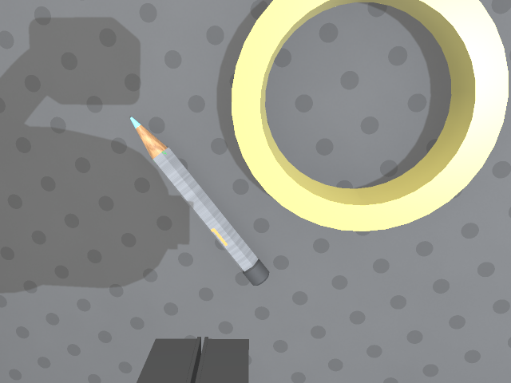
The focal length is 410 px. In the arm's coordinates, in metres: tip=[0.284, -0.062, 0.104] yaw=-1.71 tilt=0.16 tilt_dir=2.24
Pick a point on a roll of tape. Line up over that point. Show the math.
Roll of tape: pixel (433, 173)
Where the gripper would land: (252, 217)
Error right in the picture ≈ 0.071 m
Error up in the picture ≈ 0.029 m
Picture right, in the arm's axes = (cos(yaw), sin(yaw)) = (cos(-1.71), sin(-1.71)) = (-0.139, -0.990)
Picture up, in the arm's axes = (-sin(yaw), cos(yaw)) = (0.990, -0.139)
Move = error right × picture right + error up × picture up = 0.071 × (-0.139, -0.990) + 0.029 × (0.990, -0.139) = (0.019, -0.074) m
Goal = tip + move = (0.284, -0.062) + (0.019, -0.074) = (0.303, -0.136) m
Length of the move = √(0.019² + (-0.074)²) = 0.076 m
Already lined up (within 0.02 m)? 0.076 ≥ 0.02, so no
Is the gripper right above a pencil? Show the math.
Pencil: pixel (203, 207)
Where the gripper would land: (252, 217)
Error right in the picture ≈ -0.021 m
Error up in the picture ≈ 0.008 m
Picture right, in the arm's axes = (cos(yaw), sin(yaw)) = (cos(-1.71), sin(-1.71)) = (-0.139, -0.990)
Picture up, in the arm's axes = (-sin(yaw), cos(yaw)) = (0.990, -0.139)
Move = error right × picture right + error up × picture up = -0.021 × (-0.139, -0.990) + 0.008 × (0.990, -0.139) = (0.011, 0.020) m
Goal = tip + move = (0.284, -0.062) + (0.011, 0.020) = (0.295, -0.042) m
Length of the move = √(0.011² + 0.020²) = 0.023 m
Lined up (within 0.02 m)? 0.023 ≥ 0.02, so no
